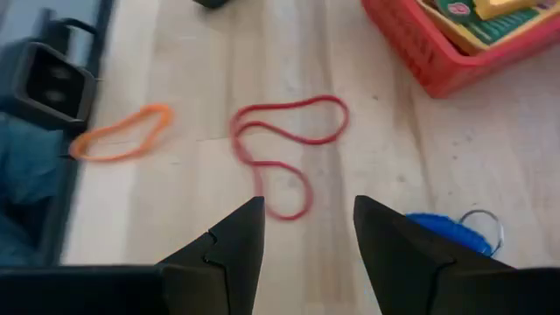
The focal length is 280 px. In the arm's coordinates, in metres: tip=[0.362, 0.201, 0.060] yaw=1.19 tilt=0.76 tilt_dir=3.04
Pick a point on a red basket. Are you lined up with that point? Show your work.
Red basket: at (446, 70)
Going straight down, the gripper lands at: (324, 225)
Gap right in the image: about 0.062 m
Gap up in the image: about 0.059 m
Image right, in the arm's axes = (cos(yaw), sin(yaw)) = (cos(1.19), sin(1.19)) = (0.372, 0.928)
Image up, in the arm's axes = (-sin(yaw), cos(yaw)) = (-0.928, 0.372)
Move = gap right * image right + gap up * image up = 0.062 * (0.372, 0.928) + 0.059 * (-0.928, 0.372) = (-0.032, 0.079) m
New position = tip + move = (0.362, 0.201) + (-0.032, 0.079) = (0.330, 0.280) m
Distance to move = sqrt((-0.032)^2 + 0.079^2) = 0.085 m
Lined up (within 0.02 m)? 0.085 >= 0.02, so no
